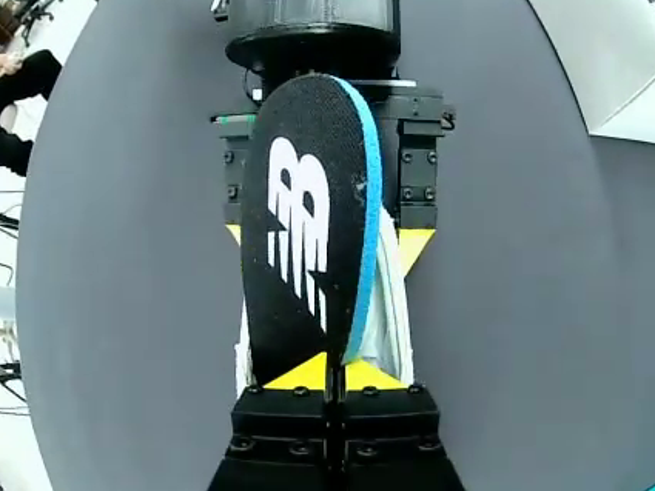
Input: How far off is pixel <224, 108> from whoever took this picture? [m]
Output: 0.265
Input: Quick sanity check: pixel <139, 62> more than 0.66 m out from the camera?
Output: No
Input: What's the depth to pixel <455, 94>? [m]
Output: 0.236
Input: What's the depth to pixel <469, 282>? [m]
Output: 0.216
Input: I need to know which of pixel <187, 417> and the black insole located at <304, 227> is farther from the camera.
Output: pixel <187, 417>
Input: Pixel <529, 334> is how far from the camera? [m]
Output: 0.203
